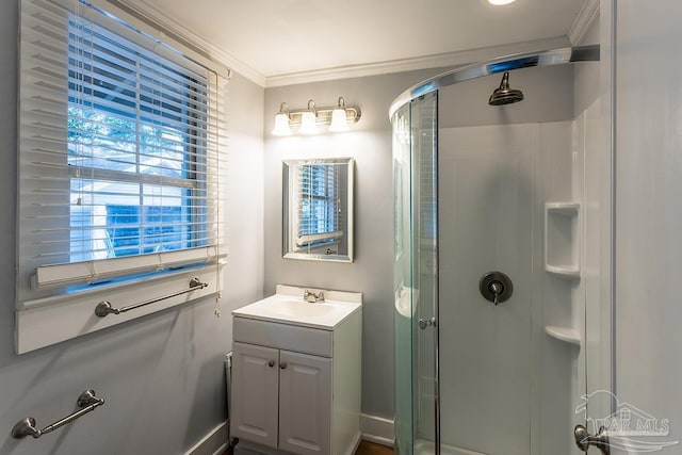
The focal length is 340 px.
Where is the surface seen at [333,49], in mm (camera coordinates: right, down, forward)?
(-46, -1019, 1955)

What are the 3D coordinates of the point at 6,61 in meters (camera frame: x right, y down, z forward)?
(-1.06, -0.53, 1.09)

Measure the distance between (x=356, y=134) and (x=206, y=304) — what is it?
1.39m

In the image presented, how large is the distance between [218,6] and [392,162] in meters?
1.21

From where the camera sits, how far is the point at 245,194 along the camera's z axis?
2.28 meters

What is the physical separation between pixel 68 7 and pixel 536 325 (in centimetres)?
250

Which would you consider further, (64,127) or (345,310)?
(345,310)

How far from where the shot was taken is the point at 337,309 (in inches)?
82.7

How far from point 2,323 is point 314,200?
5.28 feet

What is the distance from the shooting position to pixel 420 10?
1558 mm

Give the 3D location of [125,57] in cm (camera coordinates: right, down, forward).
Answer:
(-93, -73, 147)

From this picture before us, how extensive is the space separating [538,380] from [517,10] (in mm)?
1850

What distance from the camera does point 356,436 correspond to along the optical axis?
2100 mm

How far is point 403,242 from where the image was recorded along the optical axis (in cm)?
178

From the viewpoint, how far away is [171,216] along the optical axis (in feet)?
5.72

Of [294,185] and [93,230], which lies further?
[294,185]

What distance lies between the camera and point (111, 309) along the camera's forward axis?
137 cm

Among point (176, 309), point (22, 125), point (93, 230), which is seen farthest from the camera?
point (176, 309)

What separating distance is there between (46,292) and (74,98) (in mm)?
710

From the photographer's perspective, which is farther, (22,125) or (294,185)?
(294,185)

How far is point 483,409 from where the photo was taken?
77.0 inches

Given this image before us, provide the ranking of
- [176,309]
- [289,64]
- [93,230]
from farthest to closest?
[289,64] > [176,309] > [93,230]

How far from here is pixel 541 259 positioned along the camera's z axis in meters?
1.82
